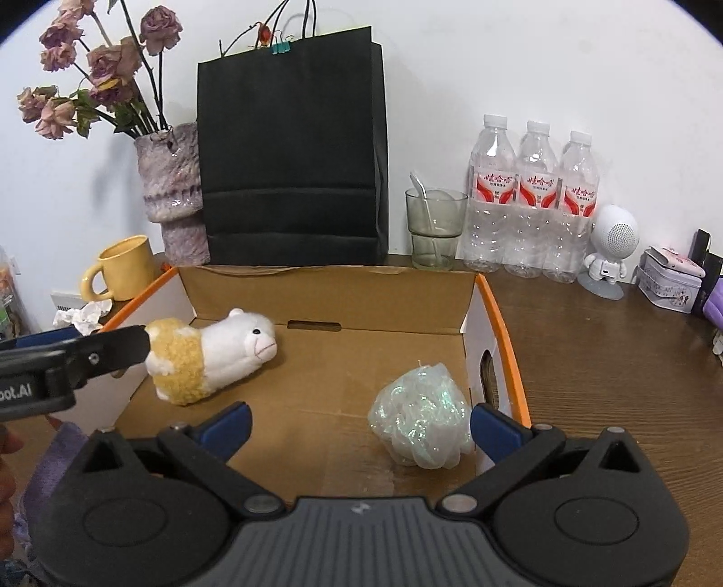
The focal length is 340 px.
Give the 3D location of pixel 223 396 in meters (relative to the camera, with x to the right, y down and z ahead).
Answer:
(-0.121, 0.062, 0.273)

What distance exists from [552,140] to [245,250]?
0.476 metres

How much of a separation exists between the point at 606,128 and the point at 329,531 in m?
0.568

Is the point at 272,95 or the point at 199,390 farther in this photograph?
the point at 272,95

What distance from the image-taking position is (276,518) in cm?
5.3

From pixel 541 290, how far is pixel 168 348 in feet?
1.475

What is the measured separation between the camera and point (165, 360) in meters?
0.232

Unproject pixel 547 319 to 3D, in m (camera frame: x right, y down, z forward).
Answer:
(0.225, -0.008, 0.363)

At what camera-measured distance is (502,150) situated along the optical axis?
1.219 feet

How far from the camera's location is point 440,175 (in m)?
0.452

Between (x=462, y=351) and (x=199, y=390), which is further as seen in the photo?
(x=462, y=351)

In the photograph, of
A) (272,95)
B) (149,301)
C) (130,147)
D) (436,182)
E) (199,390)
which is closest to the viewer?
(199,390)

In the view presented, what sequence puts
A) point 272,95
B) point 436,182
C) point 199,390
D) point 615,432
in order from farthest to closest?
1. point 436,182
2. point 272,95
3. point 199,390
4. point 615,432

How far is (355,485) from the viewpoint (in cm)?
20.7

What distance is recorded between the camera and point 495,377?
215 mm

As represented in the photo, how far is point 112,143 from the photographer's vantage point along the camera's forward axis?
510 mm

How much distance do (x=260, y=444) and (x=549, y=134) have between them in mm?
521

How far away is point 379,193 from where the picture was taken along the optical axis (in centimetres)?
38.3

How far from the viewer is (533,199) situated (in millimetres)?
384

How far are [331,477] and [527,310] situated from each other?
304mm

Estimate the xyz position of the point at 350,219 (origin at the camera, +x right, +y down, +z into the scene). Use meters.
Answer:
(-0.014, -0.130, 0.398)

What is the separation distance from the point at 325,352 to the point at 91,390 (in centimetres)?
22.6
